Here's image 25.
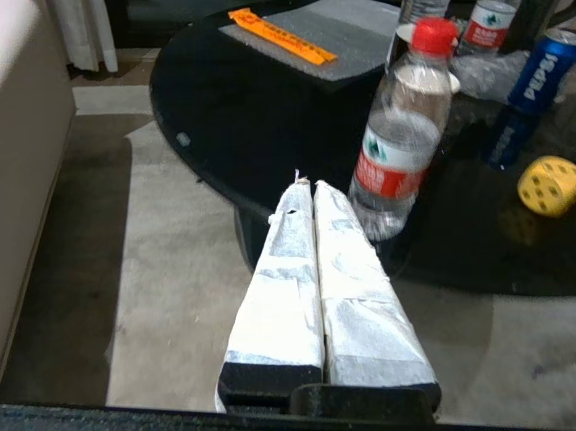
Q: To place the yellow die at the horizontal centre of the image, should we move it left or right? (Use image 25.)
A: left
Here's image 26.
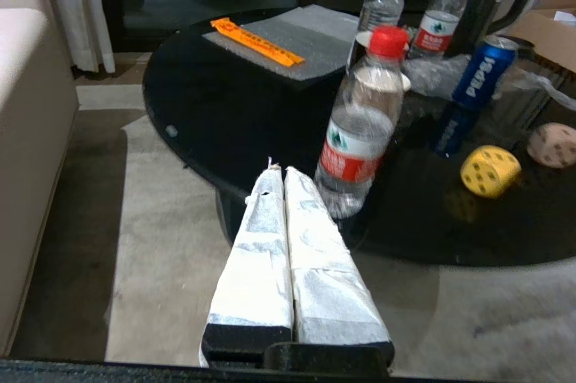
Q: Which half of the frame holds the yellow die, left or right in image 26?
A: right
